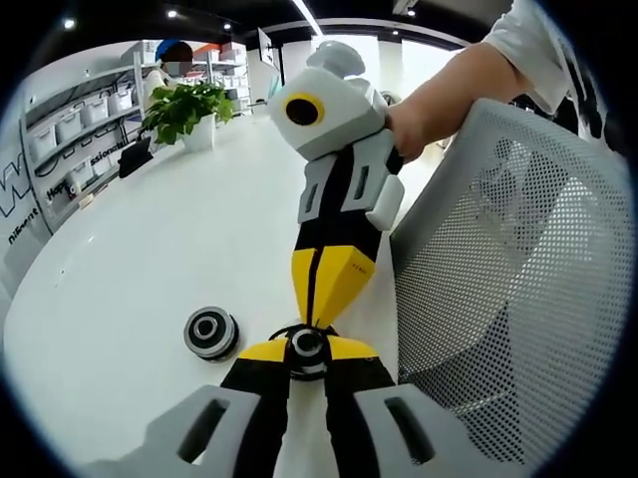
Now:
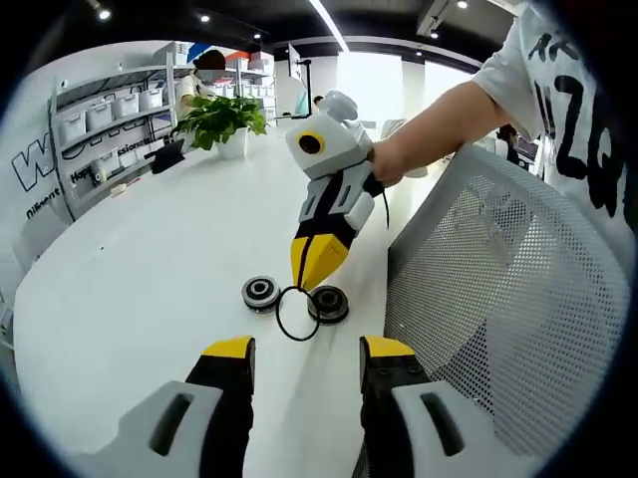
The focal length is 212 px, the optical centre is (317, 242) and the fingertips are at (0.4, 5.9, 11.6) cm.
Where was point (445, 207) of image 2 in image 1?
[463, 185]
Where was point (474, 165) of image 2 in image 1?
[496, 127]
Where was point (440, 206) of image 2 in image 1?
[454, 184]
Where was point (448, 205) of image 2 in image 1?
[467, 182]
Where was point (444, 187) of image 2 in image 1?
[456, 161]
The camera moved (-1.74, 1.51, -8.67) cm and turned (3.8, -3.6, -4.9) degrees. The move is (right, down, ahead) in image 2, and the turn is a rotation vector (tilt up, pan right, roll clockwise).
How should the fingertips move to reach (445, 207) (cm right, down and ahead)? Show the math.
Same point in image 1: (463, 185)
Lens distortion: too large to triangulate
Depth ~ 23.0 cm
Right of the camera ~ 16.2 cm
Down from the camera ~ -4.4 cm
Offset = (right, down, depth) - fingertips = (16.2, -4.4, 23.0) - (0.4, 5.9, 11.6) = (15.8, -10.3, 11.4) cm
Between the fingers? no
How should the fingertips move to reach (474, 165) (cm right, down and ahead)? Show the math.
Same point in image 1: (496, 127)
Lens distortion: too large to triangulate
Depth ~ 19.3 cm
Right of the camera ~ 19.1 cm
Down from the camera ~ -9.3 cm
Offset = (right, down, depth) - fingertips = (19.1, -9.3, 19.3) - (0.4, 5.9, 11.6) = (18.7, -15.2, 7.7) cm
Between the fingers? no
